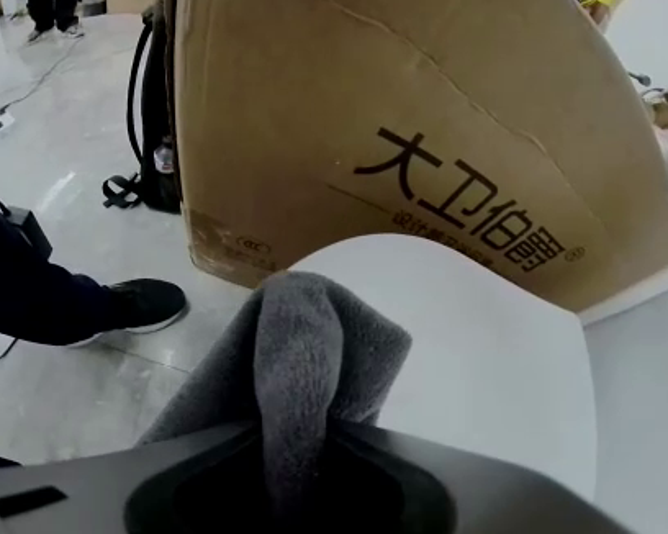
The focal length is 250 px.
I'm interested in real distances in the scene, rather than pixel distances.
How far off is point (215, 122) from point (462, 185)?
269mm

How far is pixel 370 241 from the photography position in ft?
0.566

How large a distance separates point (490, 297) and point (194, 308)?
1.564ft

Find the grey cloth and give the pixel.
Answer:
(297, 348)

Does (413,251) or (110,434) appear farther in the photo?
(110,434)

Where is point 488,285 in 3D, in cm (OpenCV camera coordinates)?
(14.1, 1.4, 21.3)

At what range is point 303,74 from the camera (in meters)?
0.189

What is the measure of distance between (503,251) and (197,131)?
41.6cm

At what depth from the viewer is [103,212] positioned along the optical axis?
45.1 centimetres

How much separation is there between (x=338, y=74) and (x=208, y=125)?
0.133m

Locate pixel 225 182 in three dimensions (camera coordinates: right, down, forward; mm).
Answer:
(-126, -104, 273)

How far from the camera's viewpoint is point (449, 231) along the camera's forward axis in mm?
319

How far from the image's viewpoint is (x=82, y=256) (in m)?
0.391

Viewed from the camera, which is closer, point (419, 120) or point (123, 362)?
point (419, 120)

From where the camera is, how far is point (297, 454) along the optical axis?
0.077 metres

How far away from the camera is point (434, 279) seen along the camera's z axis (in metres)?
0.185

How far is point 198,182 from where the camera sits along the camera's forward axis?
0.890 feet

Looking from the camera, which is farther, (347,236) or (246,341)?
(347,236)
